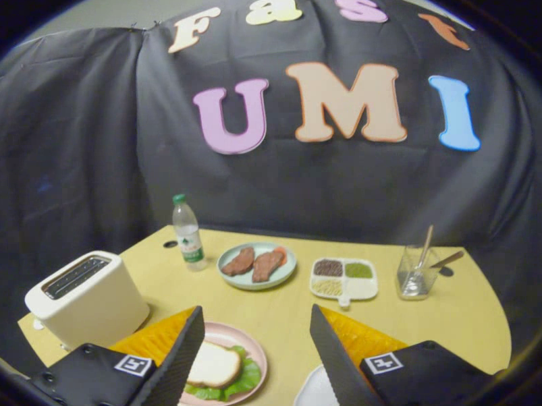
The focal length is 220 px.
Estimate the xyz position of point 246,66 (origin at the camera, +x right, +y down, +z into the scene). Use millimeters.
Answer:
(-78, -550, 624)

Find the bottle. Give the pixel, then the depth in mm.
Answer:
[187,232], 519 mm

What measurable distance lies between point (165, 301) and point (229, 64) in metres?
0.871

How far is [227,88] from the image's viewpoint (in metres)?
0.671

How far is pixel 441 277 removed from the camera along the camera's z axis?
0.416 metres

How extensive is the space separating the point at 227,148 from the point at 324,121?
1.139 ft

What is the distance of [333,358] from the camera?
0.264 ft

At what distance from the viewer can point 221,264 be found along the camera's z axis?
55.3 cm

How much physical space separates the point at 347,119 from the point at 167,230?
82.3 cm

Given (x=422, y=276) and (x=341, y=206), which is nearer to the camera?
(x=422, y=276)

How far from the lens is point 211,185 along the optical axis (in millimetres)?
823

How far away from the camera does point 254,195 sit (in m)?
0.780

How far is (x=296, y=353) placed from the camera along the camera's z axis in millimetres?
283

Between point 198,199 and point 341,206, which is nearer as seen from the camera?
point 341,206

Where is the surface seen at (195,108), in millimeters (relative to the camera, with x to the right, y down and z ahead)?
(-277, -419, 732)

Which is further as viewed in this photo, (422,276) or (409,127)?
(409,127)

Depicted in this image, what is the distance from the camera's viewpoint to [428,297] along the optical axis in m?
0.365

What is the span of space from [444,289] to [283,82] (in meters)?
0.807
